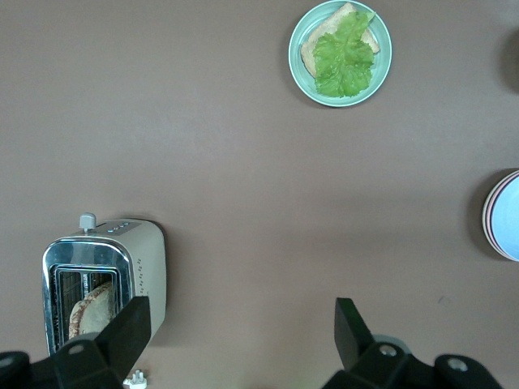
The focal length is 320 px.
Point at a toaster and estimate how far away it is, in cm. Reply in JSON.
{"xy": [117, 253], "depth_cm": 51.0}
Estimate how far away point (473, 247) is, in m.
0.67
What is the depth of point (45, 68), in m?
0.64
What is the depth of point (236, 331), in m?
0.70
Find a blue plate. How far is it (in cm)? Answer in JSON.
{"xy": [379, 73], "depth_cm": 61.7}
